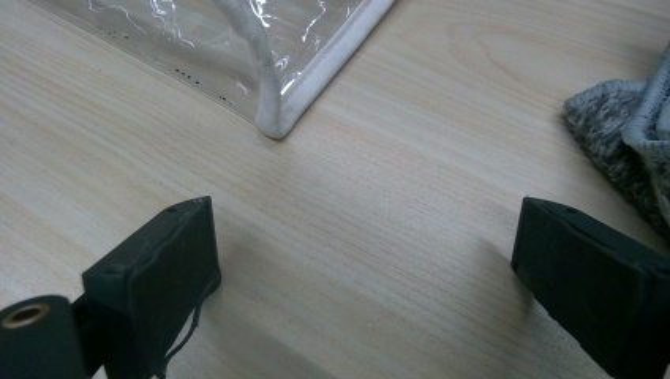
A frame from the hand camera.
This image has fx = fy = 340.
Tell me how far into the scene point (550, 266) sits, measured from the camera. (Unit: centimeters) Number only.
7.4
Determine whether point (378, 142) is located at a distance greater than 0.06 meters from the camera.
yes
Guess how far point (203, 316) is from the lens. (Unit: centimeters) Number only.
9.3
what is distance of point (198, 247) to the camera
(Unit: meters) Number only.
0.075
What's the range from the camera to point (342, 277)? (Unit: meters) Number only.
0.098
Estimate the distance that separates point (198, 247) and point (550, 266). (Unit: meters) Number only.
0.077
